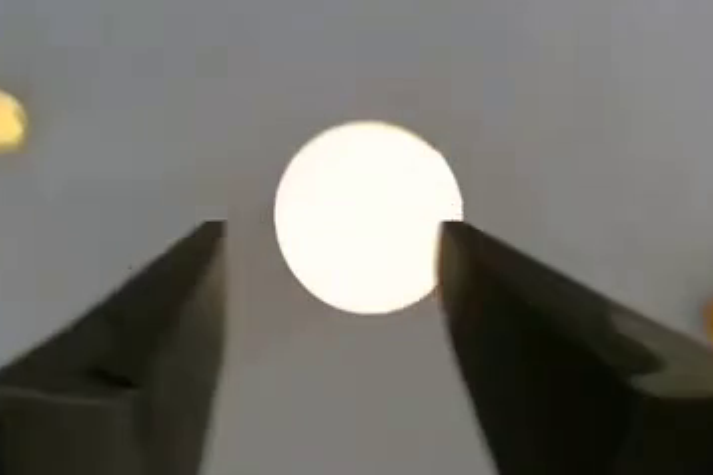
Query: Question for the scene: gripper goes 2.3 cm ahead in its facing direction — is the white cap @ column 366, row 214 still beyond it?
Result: Yes
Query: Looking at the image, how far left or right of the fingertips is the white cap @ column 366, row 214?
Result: Just about 0.7 cm right.
